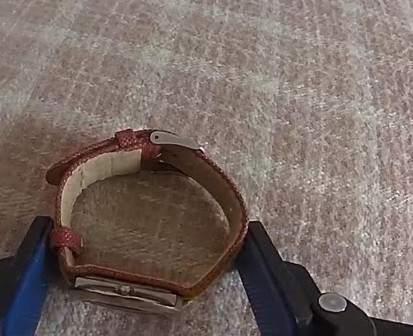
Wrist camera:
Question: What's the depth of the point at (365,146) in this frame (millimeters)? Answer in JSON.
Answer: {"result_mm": 158}

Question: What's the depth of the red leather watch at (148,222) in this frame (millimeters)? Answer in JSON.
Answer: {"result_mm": 129}

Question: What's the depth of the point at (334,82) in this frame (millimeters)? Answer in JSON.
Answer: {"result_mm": 172}

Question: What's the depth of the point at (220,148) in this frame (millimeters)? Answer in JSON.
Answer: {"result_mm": 147}

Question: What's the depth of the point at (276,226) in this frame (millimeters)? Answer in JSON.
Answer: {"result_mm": 136}

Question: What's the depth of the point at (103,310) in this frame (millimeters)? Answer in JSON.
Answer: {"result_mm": 115}

